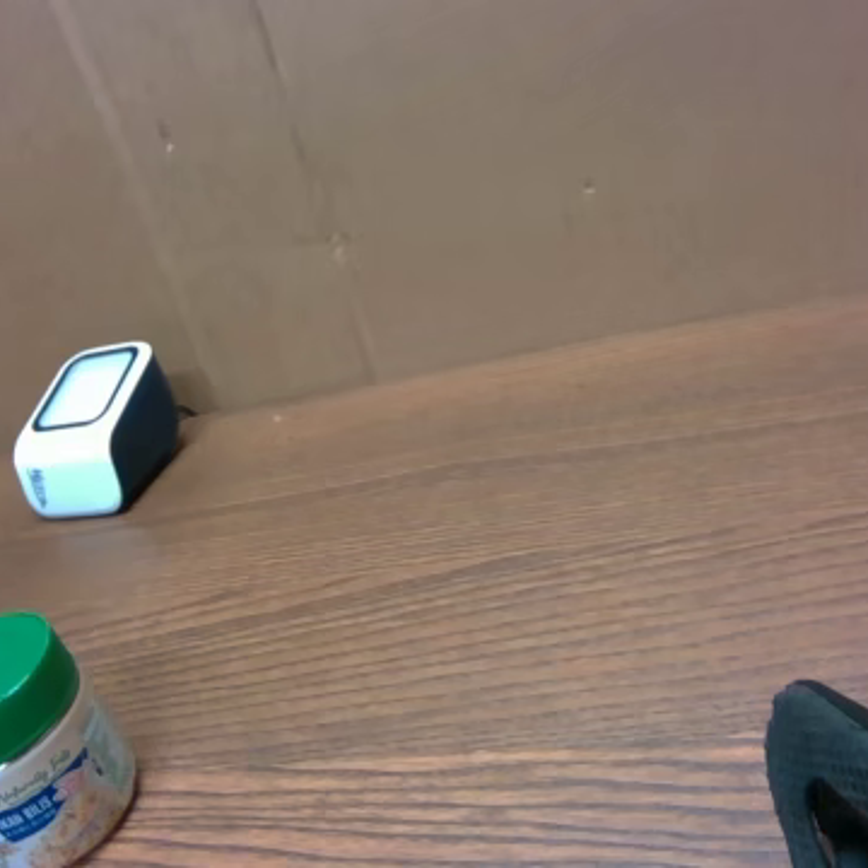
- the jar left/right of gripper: left
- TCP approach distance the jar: 141 mm
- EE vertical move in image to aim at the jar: down
